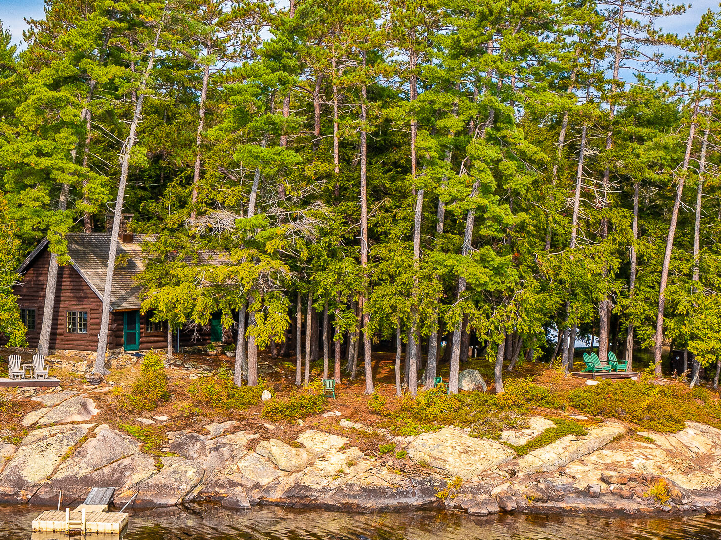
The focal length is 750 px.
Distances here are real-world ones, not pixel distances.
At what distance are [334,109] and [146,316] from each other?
1686cm

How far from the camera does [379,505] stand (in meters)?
31.8

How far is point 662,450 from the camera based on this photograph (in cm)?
3616

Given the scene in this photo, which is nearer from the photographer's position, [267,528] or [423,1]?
[267,528]

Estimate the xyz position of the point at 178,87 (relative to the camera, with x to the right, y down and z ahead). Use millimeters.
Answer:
(-11685, -11730, 46721)

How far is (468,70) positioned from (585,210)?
43.6 ft

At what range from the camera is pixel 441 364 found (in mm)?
44746

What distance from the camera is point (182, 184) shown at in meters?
43.6

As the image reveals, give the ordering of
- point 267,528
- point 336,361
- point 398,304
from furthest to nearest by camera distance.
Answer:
point 336,361 > point 398,304 > point 267,528

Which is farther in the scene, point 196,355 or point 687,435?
point 196,355

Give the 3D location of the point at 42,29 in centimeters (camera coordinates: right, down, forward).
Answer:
(-2108, -1611, 4697)

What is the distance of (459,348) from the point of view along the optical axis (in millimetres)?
39003

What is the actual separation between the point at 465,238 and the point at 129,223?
20.9 metres

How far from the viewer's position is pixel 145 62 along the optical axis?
40.8 m

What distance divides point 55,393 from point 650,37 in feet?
120

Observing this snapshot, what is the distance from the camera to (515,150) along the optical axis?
40.2m

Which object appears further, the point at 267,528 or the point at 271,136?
the point at 271,136

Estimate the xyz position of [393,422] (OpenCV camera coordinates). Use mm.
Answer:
(1364, 7177, 35878)

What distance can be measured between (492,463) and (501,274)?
9.43 meters

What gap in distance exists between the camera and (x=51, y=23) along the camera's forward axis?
4590 centimetres

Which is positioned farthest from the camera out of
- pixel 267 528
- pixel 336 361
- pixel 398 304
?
pixel 336 361

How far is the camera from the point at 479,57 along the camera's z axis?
1444 inches

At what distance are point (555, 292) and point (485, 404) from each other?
735cm
